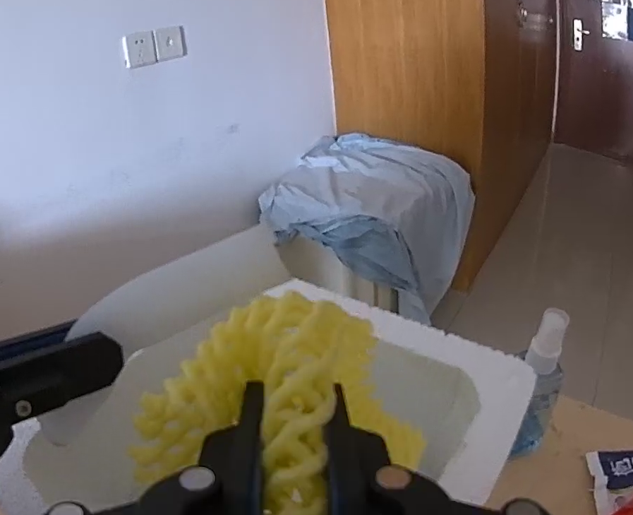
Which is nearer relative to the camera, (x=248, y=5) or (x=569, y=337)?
(x=248, y=5)

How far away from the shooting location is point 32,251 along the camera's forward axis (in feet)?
2.681

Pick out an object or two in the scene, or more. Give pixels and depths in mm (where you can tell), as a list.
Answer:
- yellow foam net (285,362)
- wooden table (564,495): 242 mm

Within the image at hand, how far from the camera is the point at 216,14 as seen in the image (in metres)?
1.050

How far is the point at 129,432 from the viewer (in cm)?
18.6

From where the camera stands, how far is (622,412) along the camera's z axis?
105.8cm

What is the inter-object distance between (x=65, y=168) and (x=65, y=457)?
2.856 feet

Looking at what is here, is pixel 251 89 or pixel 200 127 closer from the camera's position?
pixel 200 127

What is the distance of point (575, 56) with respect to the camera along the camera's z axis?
9.191 feet

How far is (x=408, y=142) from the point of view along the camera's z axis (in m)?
1.507

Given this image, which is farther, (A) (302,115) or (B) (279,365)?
(A) (302,115)

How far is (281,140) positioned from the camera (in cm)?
141.4

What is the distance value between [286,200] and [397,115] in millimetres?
536

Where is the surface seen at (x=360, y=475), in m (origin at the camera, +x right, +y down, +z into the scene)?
(0.009, 0.042, 0.077)

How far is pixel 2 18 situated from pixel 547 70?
3.069 meters

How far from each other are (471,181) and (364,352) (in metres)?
1.464

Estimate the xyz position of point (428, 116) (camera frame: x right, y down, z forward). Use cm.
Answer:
(38.9, -48.6, 140.8)

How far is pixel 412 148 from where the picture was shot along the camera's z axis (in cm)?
145.6
